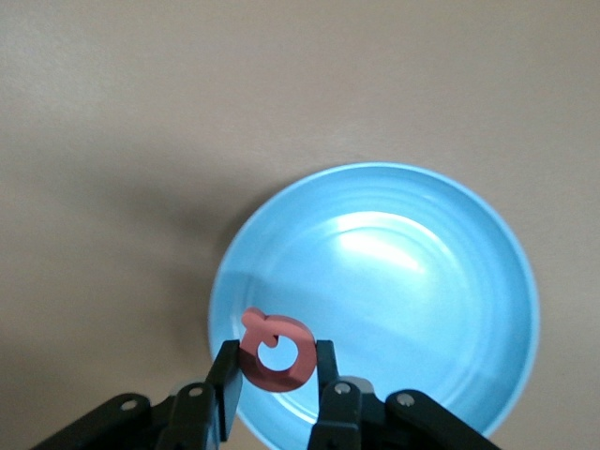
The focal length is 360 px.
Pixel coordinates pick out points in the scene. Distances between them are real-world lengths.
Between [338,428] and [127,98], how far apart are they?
0.23 m

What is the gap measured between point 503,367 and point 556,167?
0.443 feet

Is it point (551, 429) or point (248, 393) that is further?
point (551, 429)

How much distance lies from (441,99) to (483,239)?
0.09 meters

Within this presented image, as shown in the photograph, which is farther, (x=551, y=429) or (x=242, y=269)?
(x=551, y=429)

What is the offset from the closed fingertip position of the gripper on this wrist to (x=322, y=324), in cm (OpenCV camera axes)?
(2.4, 0.5, 7.3)

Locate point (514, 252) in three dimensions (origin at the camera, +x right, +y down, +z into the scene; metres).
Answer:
(0.127, 0.016, 0.216)

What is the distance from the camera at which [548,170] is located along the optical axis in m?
0.24

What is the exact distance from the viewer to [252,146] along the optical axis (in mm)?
232

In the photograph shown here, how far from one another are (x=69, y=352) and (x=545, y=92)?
0.36m

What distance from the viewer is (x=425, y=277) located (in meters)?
0.24

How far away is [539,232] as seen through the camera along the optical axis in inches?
9.42

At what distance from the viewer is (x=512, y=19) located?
0.23 m

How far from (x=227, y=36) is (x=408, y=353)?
0.24 m

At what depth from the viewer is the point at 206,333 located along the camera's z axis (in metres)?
0.24

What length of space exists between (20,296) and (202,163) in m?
0.15

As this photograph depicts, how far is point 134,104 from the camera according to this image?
22.9cm

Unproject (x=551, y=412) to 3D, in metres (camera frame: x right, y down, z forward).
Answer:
(0.171, 0.127, 0.247)

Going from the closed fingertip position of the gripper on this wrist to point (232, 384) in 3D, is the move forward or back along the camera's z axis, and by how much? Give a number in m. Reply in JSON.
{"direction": "back", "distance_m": 0.024}

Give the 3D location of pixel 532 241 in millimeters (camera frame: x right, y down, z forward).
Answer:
(153, 10, 239)

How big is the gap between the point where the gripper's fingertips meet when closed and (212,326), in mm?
64

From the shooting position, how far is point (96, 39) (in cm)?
22.6

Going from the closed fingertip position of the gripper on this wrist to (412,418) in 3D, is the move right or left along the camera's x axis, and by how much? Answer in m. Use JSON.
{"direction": "right", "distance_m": 0.042}

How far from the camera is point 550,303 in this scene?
0.24m
